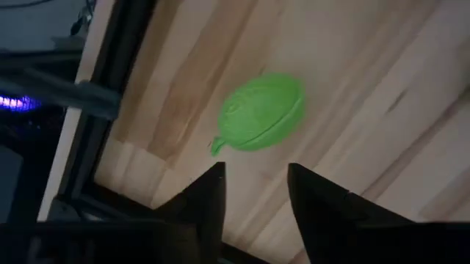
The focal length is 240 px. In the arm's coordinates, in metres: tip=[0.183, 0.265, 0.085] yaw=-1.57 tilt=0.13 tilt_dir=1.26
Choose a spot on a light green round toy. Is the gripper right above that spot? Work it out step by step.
Light green round toy: pixel (263, 109)
Going straight down, the gripper lands at: (261, 136)
Gap right in the picture ≈ 0.000 m
Gap up in the picture ≈ 0.018 m
Picture right, in the arm's axes = (cos(yaw), sin(yaw)) = (cos(-1.57), sin(-1.57)) = (0.001, -1.000)
Picture up, in the arm's axes = (-sin(yaw), cos(yaw)) = (1.000, 0.001)
Move = gap right * picture right + gap up * picture up = 0.000 * (0.001, -1.000) + 0.018 * (1.000, 0.001) = (0.018, 0.000) m
Goal = tip + move = (0.183, 0.265) + (0.018, 0.000) = (0.201, 0.265) m
Length of the move = sqrt(0.018^2 + 0.000^2) = 0.018 m
Lined up (within 0.02 m)? 0.018 < 0.02, so yes
